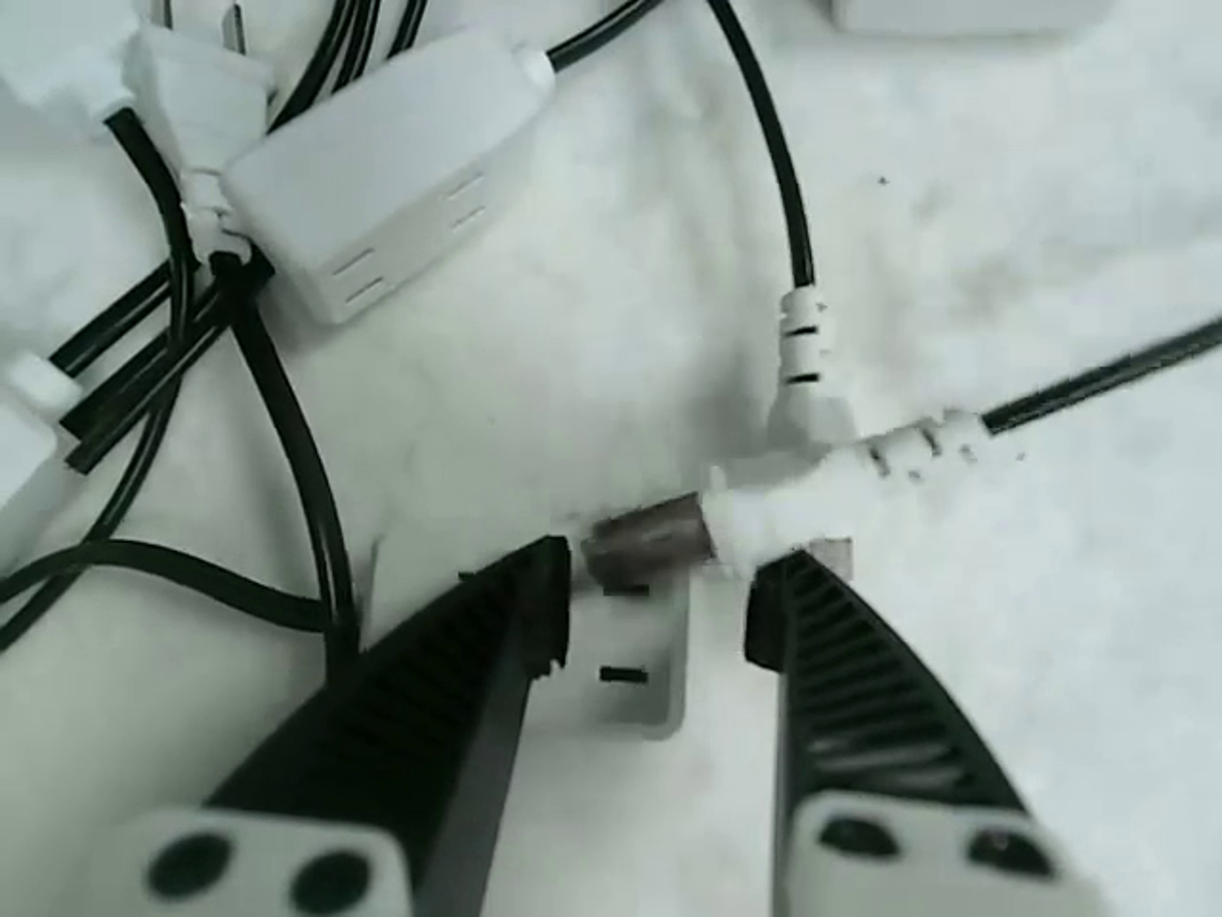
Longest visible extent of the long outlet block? 5.5 cm
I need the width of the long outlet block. 3.1 cm
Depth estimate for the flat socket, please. 14.0 cm
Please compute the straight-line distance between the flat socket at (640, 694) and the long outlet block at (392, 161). 9.1 cm
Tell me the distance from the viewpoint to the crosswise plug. 12.7 cm
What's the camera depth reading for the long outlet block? 12.9 cm
